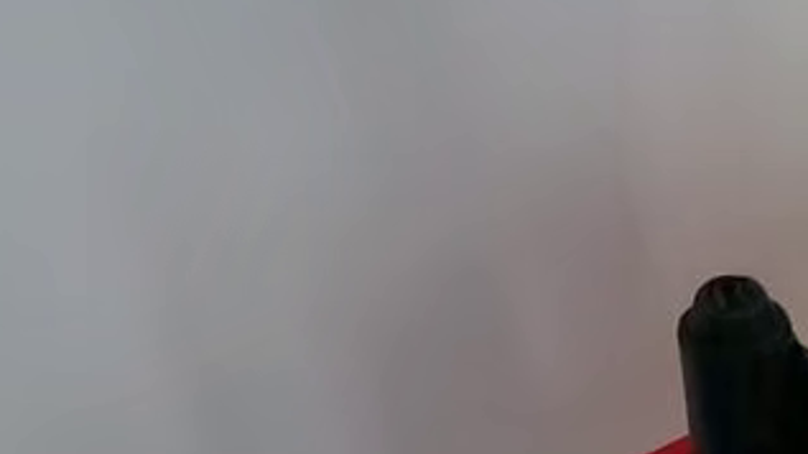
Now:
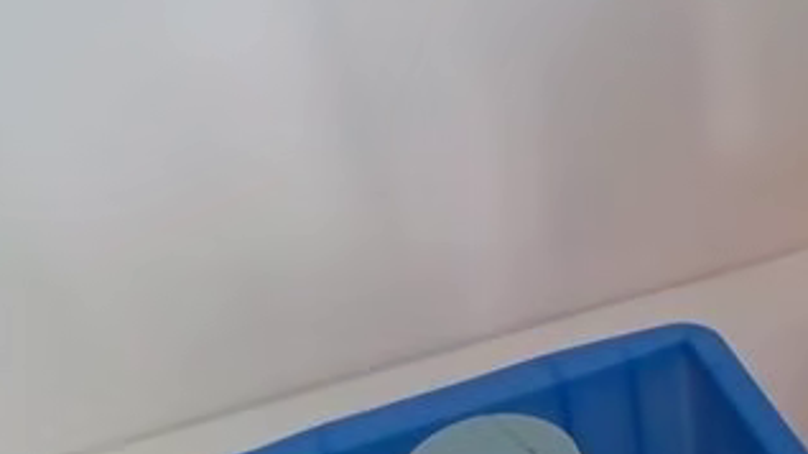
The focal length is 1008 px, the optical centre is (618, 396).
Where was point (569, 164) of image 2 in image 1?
[405, 410]
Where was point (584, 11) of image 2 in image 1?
[403, 288]
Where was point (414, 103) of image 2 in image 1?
[260, 374]
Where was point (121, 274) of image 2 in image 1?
out of view
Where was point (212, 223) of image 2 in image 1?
out of view
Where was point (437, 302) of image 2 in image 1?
out of view
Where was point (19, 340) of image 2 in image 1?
out of view
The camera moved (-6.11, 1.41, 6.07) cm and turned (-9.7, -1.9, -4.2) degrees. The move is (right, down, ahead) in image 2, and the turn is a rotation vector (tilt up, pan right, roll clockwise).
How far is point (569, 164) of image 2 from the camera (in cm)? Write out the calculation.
Match in image 1: (405, 410)
Lens distortion: small
Without the rotation = (405, 410) rotated by (9.7, 1.9, 4.2) degrees = (443, 224)
Shift in x = 443 - 569 = -126 px
Pixels from centre = 443 - 618 = -175 px
Depth = (focal length * move right - pixels from centre * move ahead) / shift = (1008 * (-6.11) - (-175) * 6.07) / (-126) = (-6158.88 - (-1062.25)) / (-126) = -5096.63 / (-126) = 40.4 cm
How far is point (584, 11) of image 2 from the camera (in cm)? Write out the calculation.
Match in image 1: (403, 288)
Lens distortion: small
Without the rotation = (403, 288) rotated by (9.7, 1.9, 4.2) degrees = (446, 97)
Shift in x = 446 - 584 = -138 px
Pixels from centre = 446 - 618 = -172 px
Depth = (focal length * move right - pixels from centre * move ahead) / shift = (1008 * (-6.11) - (-172) * 6.07) / (-138) = (-6158.88 - (-1044.04)) / (-138) = -5114.84 / (-138) = 37.1 cm
